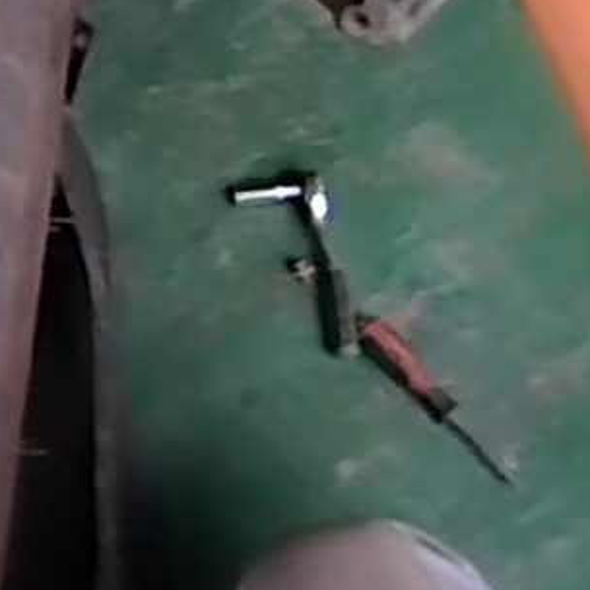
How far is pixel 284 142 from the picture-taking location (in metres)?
1.151

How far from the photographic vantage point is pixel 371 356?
41.54 inches

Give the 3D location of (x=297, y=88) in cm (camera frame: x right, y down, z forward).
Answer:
(0.2, -16.2, 113.6)

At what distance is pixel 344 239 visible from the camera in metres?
1.082

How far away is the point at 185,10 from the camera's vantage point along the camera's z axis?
1126mm

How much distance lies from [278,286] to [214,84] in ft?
0.582

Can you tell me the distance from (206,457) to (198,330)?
101 millimetres

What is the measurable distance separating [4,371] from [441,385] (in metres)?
0.684

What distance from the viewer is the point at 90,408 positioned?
0.902 m

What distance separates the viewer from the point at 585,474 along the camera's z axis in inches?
41.06

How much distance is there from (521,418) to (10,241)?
0.706m

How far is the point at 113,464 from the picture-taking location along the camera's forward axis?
92.0cm

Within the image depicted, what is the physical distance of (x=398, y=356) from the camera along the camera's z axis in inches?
41.34

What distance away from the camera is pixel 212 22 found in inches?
44.40

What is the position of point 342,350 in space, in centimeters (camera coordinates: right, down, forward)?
(3.4, 4.0, 105.7)

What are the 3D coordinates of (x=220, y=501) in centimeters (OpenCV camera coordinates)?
(-5.2, 14.3, 100.2)
